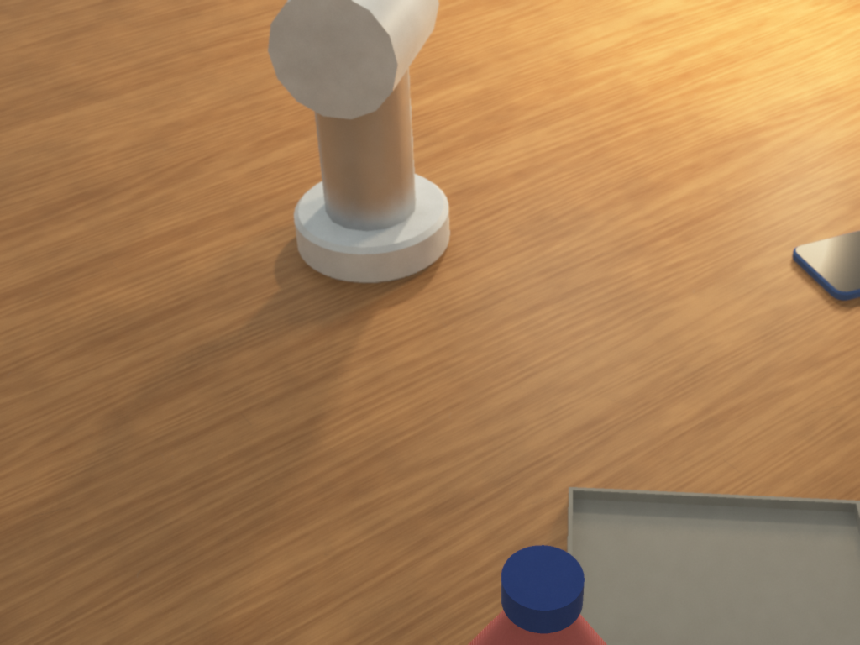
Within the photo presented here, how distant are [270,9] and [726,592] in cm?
93.4

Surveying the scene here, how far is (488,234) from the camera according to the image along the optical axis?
0.994 meters

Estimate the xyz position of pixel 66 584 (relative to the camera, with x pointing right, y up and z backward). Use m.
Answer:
(-0.220, -0.158, -0.716)

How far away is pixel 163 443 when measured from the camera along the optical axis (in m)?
0.810

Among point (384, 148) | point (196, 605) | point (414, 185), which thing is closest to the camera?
point (196, 605)

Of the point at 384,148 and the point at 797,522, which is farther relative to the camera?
the point at 384,148

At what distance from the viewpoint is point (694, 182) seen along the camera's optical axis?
3.429ft

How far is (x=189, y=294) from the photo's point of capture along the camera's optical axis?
94.4 centimetres

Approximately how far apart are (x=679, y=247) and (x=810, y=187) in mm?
153

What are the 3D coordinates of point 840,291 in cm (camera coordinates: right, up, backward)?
(31.2, 2.4, -90.1)

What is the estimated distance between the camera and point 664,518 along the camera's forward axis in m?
0.735

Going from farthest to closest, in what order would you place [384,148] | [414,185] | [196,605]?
[414,185] > [384,148] > [196,605]

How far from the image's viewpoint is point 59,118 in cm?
118.5

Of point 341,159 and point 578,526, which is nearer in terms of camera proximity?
point 578,526

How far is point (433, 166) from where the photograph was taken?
1084 mm

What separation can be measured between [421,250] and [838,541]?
388mm

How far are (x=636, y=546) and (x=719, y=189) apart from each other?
0.425m

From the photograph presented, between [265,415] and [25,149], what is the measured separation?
0.474 meters

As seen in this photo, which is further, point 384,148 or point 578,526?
point 384,148

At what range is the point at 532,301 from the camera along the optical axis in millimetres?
919

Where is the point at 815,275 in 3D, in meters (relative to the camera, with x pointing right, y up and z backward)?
(0.300, 0.036, -0.922)

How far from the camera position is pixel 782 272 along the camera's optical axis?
936 millimetres

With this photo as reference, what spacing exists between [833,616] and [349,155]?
473 mm
